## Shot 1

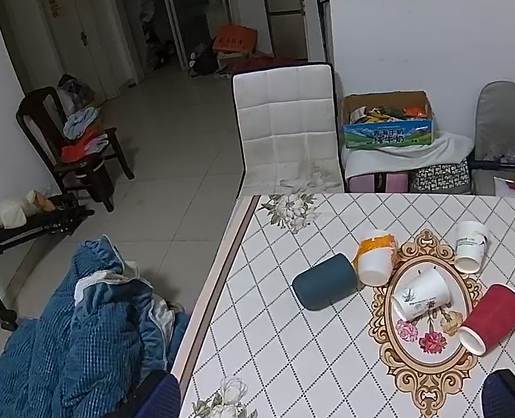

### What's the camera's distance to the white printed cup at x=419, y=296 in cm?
56.3 cm

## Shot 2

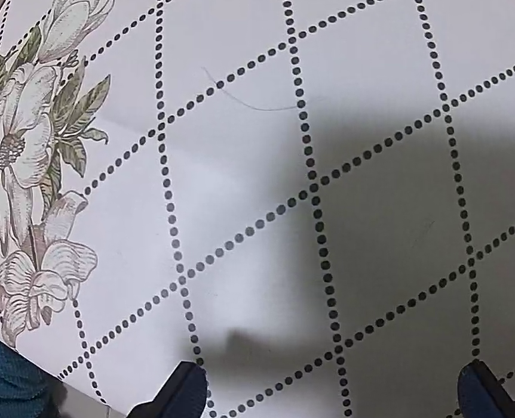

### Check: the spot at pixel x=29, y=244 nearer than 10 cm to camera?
no

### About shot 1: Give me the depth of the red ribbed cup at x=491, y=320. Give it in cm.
47.8 cm

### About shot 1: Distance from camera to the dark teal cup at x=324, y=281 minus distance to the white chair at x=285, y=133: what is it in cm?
-87.6 cm

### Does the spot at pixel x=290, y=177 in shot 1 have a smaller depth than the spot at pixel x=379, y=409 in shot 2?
no

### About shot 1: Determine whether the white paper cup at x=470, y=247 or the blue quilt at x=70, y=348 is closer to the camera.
the white paper cup

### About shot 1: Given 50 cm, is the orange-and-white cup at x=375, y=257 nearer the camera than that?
no

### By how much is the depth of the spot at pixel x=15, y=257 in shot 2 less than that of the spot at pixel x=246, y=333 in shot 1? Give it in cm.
49.3 cm

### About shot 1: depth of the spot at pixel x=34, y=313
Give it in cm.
186.3 cm

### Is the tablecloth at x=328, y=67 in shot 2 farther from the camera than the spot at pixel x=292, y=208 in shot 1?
no

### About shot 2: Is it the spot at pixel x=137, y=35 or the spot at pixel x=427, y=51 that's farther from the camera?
the spot at pixel x=137, y=35

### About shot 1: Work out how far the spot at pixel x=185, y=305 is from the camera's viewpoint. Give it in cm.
168.7 cm

